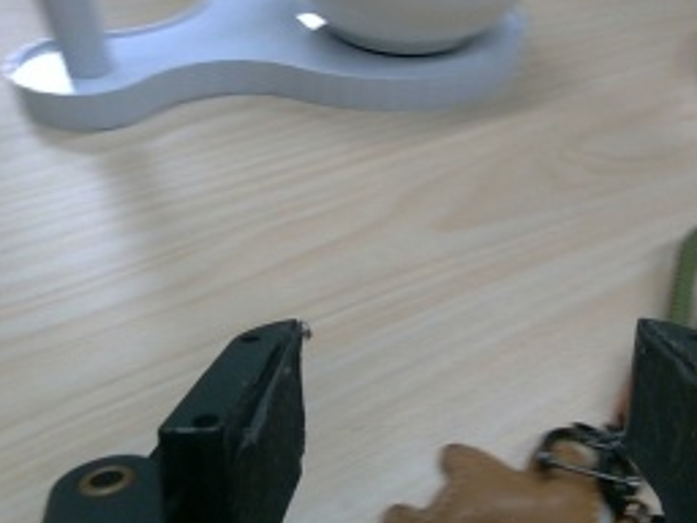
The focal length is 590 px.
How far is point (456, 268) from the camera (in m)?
0.20
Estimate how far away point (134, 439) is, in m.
0.14
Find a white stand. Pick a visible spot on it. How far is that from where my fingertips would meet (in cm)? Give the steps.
Where the fingertips would meet: at (472, 352), depth ≈ 11.2 cm
White stand: at (249, 44), depth ≈ 26.6 cm
Forward = object depth - fingertip depth = 26.6 - 11.2 = 15.4 cm
Right of the fingertips ≈ -8.6 cm
Down from the fingertips ≈ -13.0 cm
Distance = √(forward² + right² + down²) = √(15.4² + (-8.6)² + (-13.0)²) = 21.9 cm
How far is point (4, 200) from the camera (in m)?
0.20
